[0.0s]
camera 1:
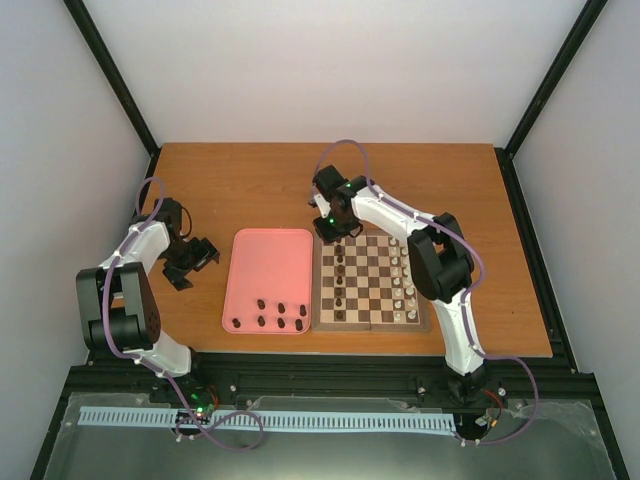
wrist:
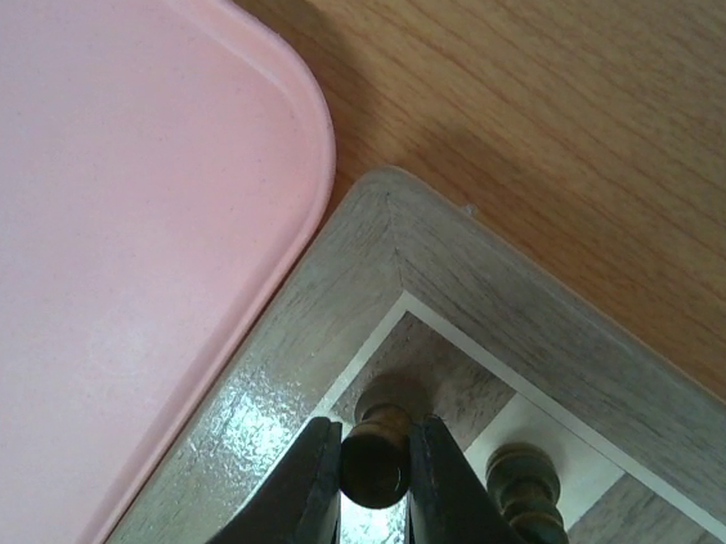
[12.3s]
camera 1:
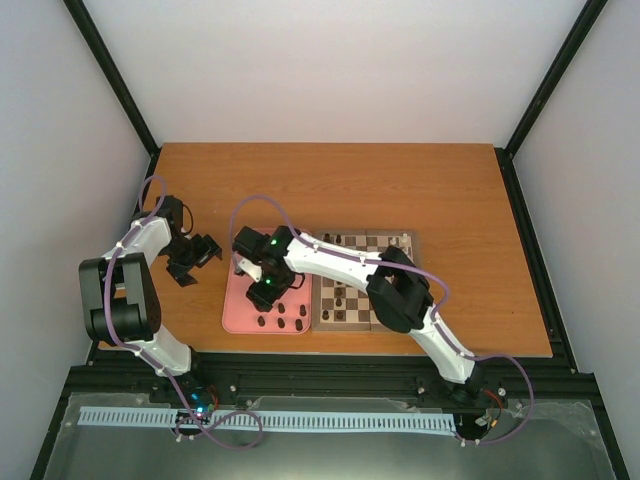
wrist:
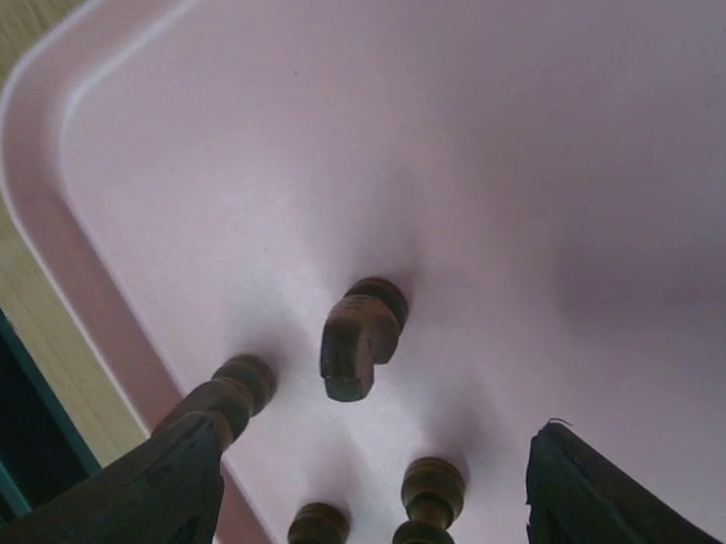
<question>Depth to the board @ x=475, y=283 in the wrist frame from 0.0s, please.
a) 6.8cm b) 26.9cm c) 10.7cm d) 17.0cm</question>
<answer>c</answer>
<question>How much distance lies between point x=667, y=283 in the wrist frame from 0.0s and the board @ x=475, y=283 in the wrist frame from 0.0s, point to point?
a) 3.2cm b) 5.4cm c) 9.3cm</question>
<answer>b</answer>
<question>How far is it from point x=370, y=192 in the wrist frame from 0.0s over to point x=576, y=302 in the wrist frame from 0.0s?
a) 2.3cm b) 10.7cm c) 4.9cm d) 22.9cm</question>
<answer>c</answer>
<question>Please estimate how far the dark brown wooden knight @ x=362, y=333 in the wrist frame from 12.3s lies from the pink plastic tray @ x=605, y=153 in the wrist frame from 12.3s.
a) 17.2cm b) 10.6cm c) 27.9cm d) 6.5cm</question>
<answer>d</answer>
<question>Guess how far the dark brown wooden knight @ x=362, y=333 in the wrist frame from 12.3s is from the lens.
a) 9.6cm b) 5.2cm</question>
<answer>a</answer>
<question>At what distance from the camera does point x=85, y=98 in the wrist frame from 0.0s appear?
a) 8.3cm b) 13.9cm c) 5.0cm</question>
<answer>b</answer>
